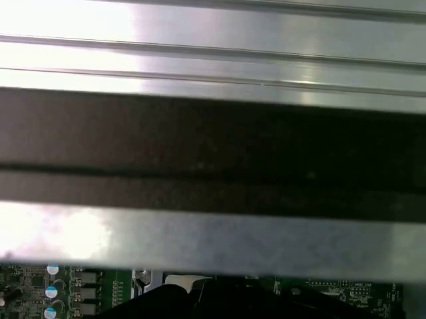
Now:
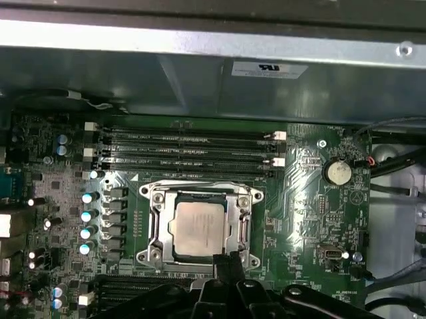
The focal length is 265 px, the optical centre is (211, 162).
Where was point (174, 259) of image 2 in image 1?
out of view
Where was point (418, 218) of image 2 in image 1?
out of view
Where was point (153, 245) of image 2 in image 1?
out of view
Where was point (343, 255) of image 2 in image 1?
out of view
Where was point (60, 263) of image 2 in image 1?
out of view
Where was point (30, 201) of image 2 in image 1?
out of view
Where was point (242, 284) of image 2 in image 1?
on the gripper
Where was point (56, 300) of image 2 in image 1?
out of view
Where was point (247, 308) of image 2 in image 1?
on the gripper
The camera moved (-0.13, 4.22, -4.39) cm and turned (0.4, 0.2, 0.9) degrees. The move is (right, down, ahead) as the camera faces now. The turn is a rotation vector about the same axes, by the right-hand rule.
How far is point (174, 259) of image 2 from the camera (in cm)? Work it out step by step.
In image 1: out of view, so can't triangulate
Estimated depth ≈ 21.4 cm
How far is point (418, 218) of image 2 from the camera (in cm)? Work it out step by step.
In image 1: out of view, so can't triangulate
Estimated depth ≈ 23.7 cm
